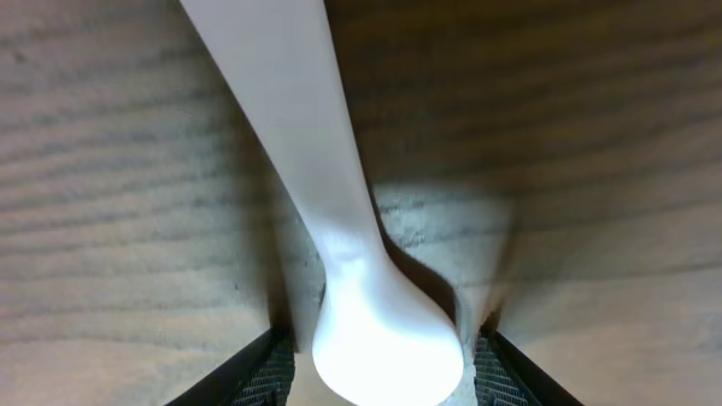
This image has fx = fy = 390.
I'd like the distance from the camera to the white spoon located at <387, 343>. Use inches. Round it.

3 inches

